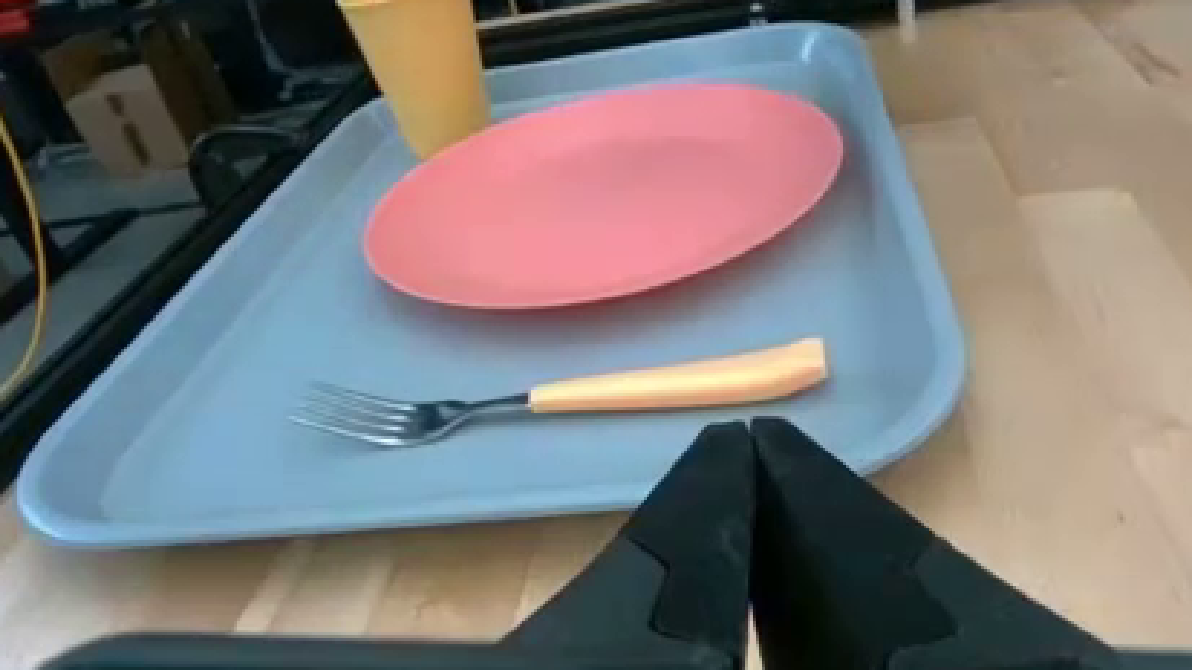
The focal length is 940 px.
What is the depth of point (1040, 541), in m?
0.261
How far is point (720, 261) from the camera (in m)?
0.385
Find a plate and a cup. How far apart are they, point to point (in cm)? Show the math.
Plate: pixel (630, 186), depth ≈ 49.9 cm
Cup: pixel (405, 10), depth ≈ 53.7 cm
Difference across the image ≈ 16.9 cm
Depth difference = 53.7 − 49.9 = 3.8 cm
Total distance = √(difference across the image² + depth difference²) = √(16.9² + 3.8²) = 17.3 cm
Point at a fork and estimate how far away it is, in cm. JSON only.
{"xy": [772, 373], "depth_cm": 32.7}
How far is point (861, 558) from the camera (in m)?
0.071
